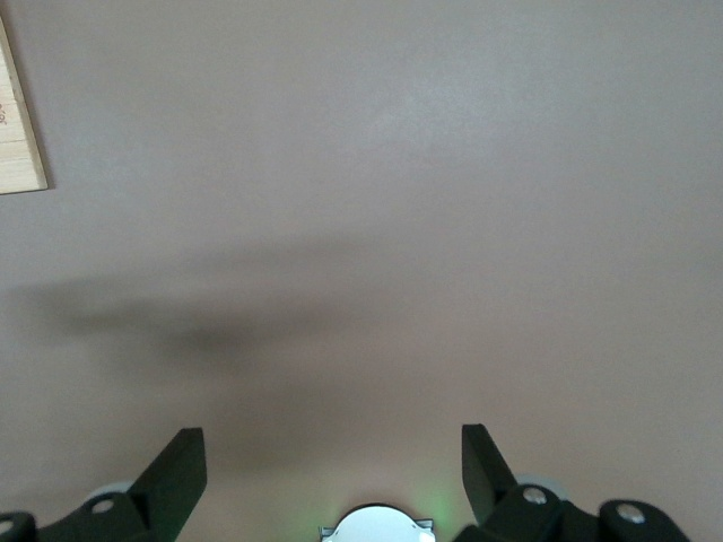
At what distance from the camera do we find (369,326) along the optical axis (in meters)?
0.64

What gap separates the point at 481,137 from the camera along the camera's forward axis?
572 mm

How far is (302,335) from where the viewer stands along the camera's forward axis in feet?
2.10

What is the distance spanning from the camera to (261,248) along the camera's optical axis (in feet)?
2.00

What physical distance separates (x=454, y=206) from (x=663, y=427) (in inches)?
18.83

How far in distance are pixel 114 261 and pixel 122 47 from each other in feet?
0.93

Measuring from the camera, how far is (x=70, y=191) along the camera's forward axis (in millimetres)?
594

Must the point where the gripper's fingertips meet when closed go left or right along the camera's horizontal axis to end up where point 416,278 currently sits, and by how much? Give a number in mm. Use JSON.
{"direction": "right", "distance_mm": 84}

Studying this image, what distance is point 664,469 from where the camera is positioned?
684 mm

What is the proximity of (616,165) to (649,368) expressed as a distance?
30.7 cm

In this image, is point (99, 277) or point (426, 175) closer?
point (426, 175)

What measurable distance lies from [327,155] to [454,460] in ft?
1.65

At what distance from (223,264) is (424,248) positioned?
283 mm

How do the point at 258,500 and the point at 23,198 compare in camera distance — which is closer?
the point at 23,198

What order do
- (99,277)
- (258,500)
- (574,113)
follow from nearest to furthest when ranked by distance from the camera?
1. (574,113)
2. (99,277)
3. (258,500)

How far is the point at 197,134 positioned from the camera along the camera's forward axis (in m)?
0.57

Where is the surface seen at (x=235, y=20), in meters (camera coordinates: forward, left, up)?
(0.542, 0.161, 0.315)

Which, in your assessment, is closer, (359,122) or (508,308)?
(359,122)

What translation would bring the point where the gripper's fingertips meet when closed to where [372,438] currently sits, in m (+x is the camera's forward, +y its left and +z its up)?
(0.514, -0.023, -0.198)

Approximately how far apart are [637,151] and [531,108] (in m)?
0.15

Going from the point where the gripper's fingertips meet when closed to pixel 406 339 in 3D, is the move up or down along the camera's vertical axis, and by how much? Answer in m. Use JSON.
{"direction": "down", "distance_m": 0.037}

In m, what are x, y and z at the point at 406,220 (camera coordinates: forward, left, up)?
(0.598, -0.057, 0.071)

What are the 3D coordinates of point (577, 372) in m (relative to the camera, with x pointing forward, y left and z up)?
(0.647, -0.318, -0.148)

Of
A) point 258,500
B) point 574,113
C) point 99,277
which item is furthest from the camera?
point 258,500

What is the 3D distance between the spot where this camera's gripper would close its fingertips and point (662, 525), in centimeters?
10.3

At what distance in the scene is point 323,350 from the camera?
0.65 m

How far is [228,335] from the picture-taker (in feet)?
2.10
